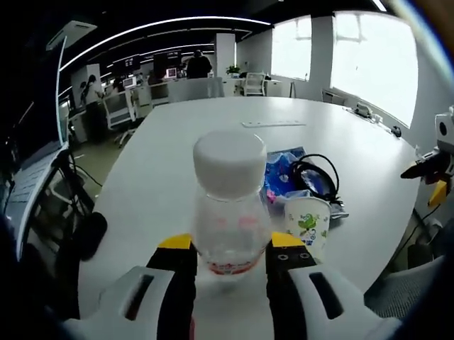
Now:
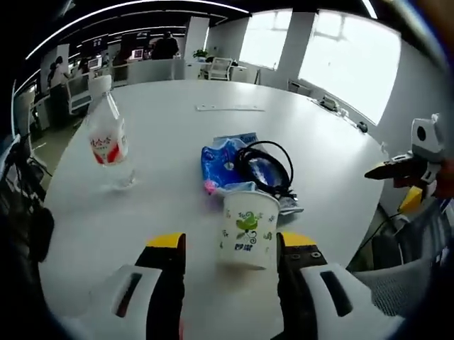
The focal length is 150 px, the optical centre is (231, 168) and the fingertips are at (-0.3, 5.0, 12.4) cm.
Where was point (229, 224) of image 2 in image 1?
[292, 224]
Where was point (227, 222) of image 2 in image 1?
[290, 224]
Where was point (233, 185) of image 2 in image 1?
[291, 194]
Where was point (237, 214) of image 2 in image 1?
[298, 216]
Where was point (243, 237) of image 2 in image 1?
[305, 234]
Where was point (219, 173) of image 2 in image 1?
[276, 185]
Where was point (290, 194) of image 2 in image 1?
[337, 201]
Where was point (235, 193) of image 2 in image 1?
[294, 199]
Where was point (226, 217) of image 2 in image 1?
[289, 219]
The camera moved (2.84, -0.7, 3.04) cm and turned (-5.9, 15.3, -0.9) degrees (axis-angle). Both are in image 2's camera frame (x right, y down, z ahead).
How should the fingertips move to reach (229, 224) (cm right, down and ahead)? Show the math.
In image 1: (292, 224)
Lens distortion: too large to triangulate
Depth by eye ≈ 15.1 cm
Right of the camera ≈ -0.2 cm
Down from the camera ≈ 5.8 cm
From the fingertips = (right, down, depth) - fingertips = (-0.2, 5.8, 15.1) - (-0.3, 5.0, 12.4) = (0.1, 0.8, 2.7) cm
Would the fingertips close on that exact spot? no
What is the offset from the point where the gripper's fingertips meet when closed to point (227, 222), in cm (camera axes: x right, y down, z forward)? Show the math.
In image 1: (290, 224)
Lens distortion: too large to triangulate
Depth by eye ≈ 15.4 cm
Right of the camera ≈ -0.5 cm
Down from the camera ≈ 5.8 cm
From the fingertips = (right, down, depth) - fingertips = (-0.5, 5.8, 15.4) - (-0.3, 5.0, 12.4) = (-0.2, 0.8, 3.0) cm
Would the fingertips close on that exact spot? no
